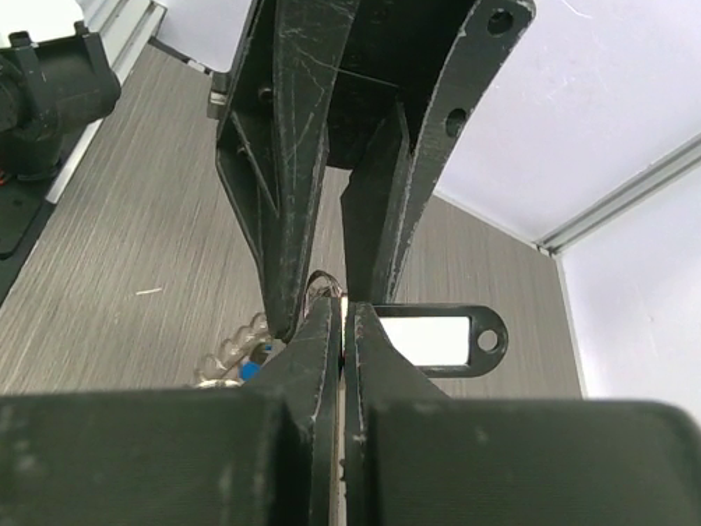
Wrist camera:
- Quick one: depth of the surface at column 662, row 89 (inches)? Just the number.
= 28.5
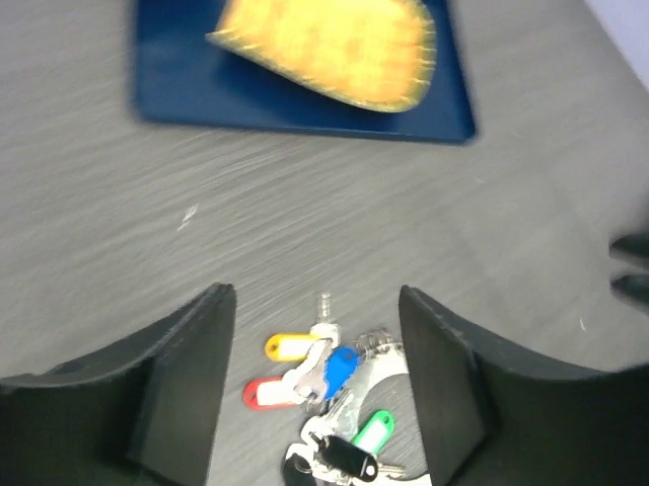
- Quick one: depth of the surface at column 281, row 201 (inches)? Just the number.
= 14.5
